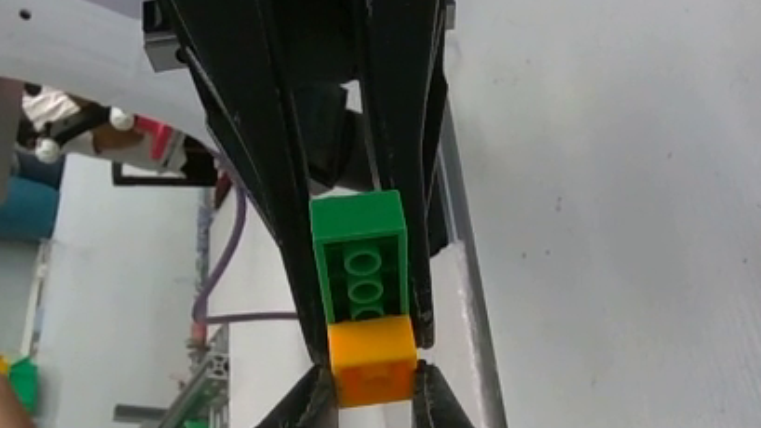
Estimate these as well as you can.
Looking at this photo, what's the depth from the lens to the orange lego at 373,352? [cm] 13.7 centimeters.
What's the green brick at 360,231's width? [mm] 16 millimeters.
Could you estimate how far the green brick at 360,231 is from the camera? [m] 0.124 meters.
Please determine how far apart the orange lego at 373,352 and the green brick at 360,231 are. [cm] 2.5 centimeters.
